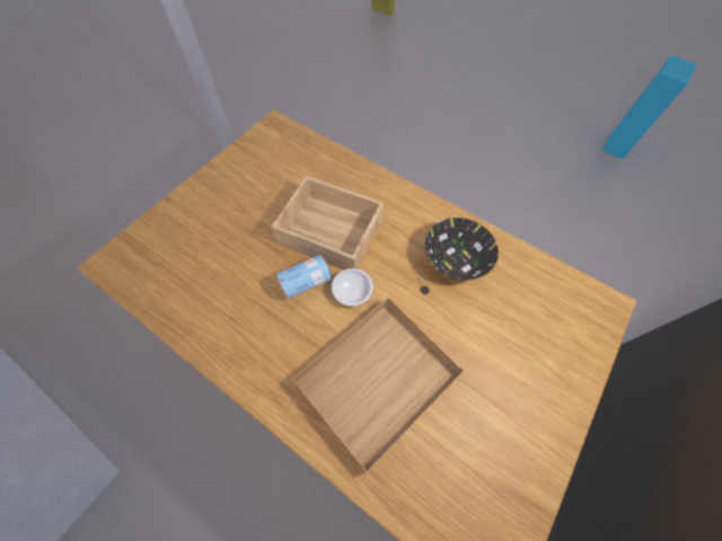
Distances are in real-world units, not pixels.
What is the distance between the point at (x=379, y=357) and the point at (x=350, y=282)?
Approximately 20.1 centimetres.
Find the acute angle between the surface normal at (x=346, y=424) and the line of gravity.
Approximately 0 deg.
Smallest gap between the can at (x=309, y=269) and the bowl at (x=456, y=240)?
Approximately 23.4 centimetres.
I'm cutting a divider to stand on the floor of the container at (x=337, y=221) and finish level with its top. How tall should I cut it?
Approximately 7.0 centimetres.
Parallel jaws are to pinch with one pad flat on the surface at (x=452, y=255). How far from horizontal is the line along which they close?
Approximately 90 deg.
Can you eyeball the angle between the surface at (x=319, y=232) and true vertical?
Approximately 90 deg.
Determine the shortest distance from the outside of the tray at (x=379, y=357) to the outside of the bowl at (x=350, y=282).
Approximately 3.1 centimetres.
